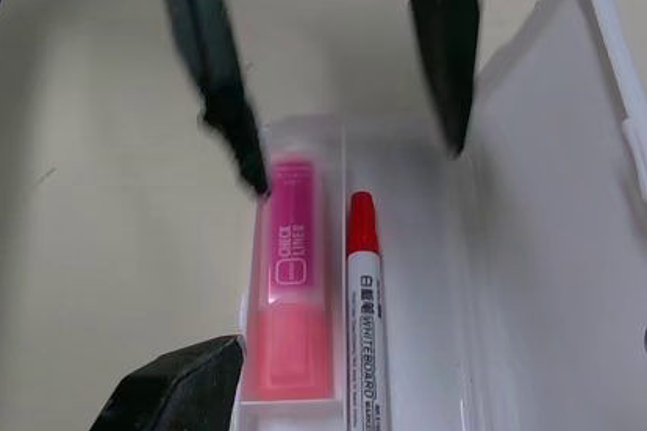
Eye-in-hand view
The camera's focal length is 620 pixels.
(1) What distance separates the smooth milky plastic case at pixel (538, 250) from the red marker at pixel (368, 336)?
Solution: Around 0.070 metres
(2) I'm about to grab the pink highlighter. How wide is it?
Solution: Around 0.027 metres
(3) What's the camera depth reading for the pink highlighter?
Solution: Around 0.227 metres
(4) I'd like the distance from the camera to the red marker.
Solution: Around 0.234 metres
